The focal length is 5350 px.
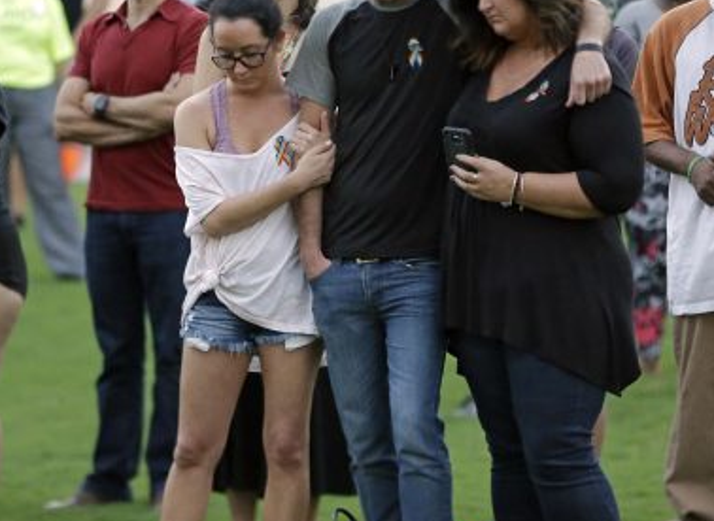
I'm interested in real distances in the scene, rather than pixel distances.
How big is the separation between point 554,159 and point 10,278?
4.38m

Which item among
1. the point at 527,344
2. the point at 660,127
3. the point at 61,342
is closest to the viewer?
the point at 527,344

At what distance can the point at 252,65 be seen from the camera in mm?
15661

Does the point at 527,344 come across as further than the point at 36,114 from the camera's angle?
No

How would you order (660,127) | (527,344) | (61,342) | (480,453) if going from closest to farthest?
(527,344), (660,127), (480,453), (61,342)

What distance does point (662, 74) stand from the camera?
58.0 feet

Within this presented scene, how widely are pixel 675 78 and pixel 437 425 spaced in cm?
247

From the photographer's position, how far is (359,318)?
1556cm

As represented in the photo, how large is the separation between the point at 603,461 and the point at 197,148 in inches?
260

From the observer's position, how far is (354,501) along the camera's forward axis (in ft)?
69.5

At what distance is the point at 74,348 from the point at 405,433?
517 inches

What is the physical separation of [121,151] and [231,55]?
187 inches

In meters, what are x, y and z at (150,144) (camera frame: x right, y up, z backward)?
(-0.78, 0.44, -20.29)

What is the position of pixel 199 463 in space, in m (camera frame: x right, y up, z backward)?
(-0.47, -0.60, -15.93)

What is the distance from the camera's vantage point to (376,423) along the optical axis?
1590 cm

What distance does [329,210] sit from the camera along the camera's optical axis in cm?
1567

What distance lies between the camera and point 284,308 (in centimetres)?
1581

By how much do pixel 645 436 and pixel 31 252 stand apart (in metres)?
11.4

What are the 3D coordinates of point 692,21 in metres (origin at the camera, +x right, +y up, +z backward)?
(1.10, 0.78, -17.57)

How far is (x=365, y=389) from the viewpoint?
15.8 m

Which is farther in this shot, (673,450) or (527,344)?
(673,450)

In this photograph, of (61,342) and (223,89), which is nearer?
(223,89)

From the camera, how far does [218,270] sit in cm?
1585
